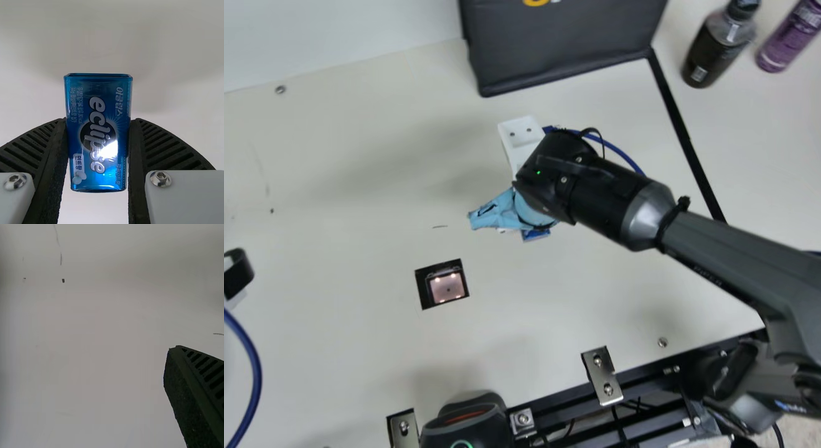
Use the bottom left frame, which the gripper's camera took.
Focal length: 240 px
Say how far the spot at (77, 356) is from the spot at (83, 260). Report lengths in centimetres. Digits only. 15.0
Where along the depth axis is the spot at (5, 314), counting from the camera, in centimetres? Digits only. 34.2
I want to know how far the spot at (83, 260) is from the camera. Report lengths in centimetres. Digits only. 37.4
